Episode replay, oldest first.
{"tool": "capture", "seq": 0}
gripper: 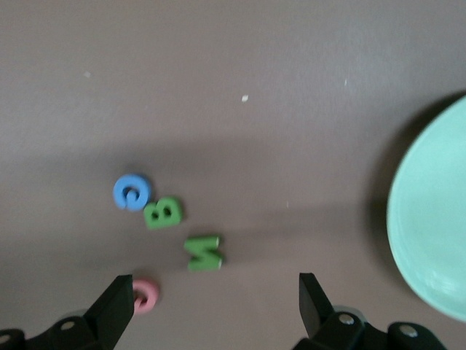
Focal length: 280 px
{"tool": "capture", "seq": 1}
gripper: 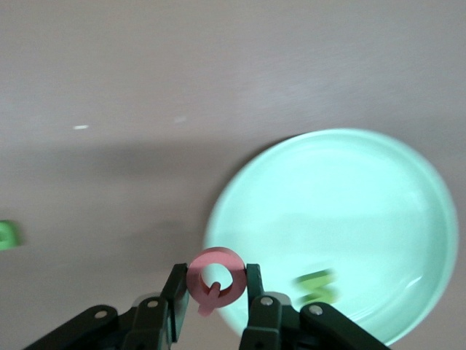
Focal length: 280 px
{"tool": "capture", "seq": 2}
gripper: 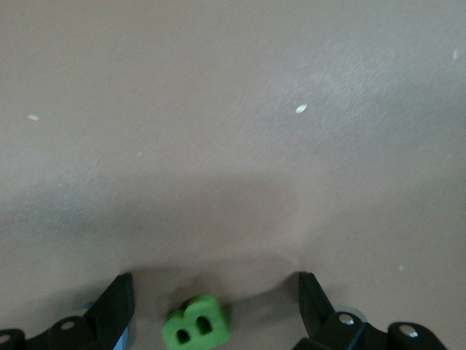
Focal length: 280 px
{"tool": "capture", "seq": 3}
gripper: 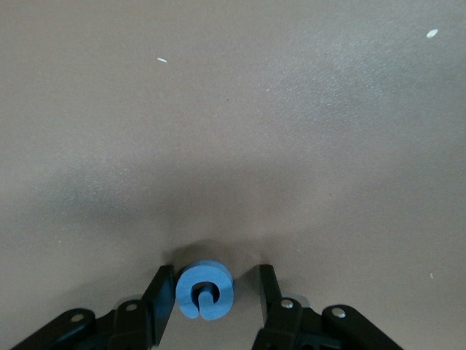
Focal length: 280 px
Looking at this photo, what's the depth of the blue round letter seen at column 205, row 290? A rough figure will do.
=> Approx. 15 cm.
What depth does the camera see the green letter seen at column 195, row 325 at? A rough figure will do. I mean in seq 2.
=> Approx. 14 cm.
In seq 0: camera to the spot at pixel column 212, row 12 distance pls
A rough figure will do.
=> Approx. 22 cm.
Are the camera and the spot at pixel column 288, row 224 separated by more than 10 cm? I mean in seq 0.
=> Yes.
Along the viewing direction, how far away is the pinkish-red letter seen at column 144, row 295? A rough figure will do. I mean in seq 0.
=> Approx. 27 cm.
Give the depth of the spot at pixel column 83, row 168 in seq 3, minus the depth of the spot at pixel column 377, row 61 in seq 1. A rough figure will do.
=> -7 cm.
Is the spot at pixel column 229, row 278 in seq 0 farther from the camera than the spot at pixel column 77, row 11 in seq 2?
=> Yes.
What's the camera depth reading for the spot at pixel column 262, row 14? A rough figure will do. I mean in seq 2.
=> Approx. 14 cm.
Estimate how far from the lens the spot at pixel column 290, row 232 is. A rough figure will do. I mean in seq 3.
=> Approx. 15 cm.
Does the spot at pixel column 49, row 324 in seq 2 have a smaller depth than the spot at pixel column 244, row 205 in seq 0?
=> Yes.
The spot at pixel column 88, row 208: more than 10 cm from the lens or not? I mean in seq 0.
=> Yes.
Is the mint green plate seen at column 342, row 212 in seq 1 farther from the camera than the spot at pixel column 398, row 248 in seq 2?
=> Yes.
